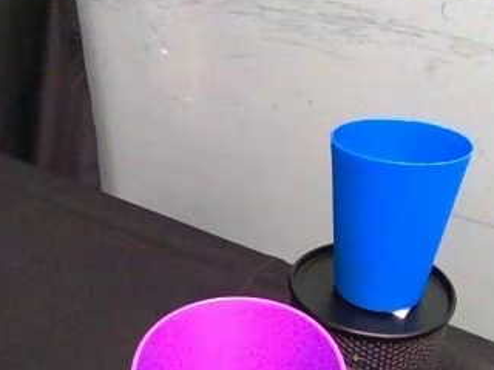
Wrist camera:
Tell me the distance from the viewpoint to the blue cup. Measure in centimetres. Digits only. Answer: 25.3
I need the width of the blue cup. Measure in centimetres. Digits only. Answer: 5.1
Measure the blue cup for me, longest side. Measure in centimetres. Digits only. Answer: 9.8
